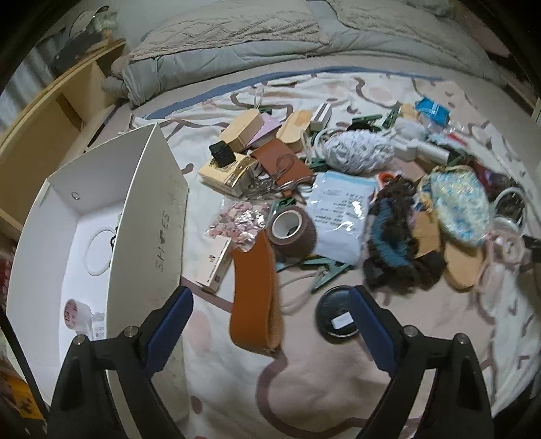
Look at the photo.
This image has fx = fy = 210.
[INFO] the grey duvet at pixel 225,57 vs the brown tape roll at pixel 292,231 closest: the brown tape roll
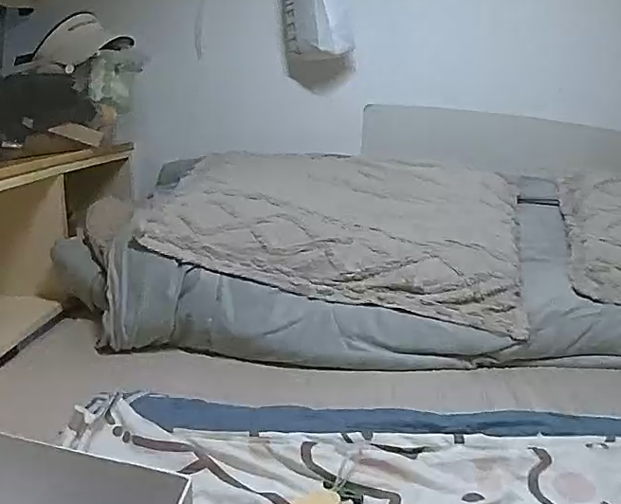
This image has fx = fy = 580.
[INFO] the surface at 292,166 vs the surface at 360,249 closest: the surface at 360,249
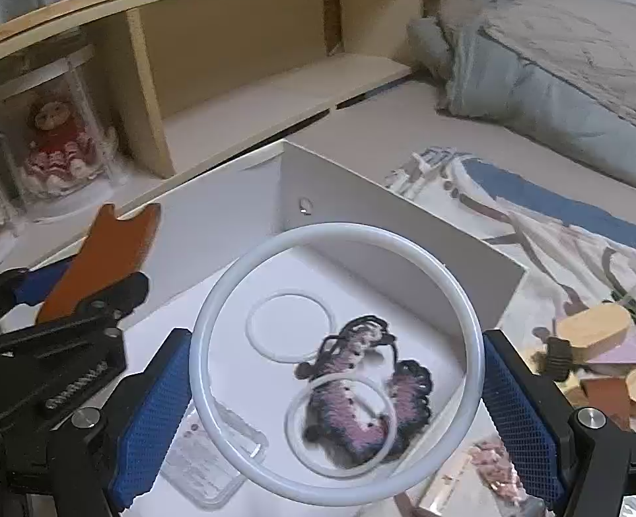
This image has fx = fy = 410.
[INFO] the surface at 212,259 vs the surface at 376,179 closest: the surface at 212,259
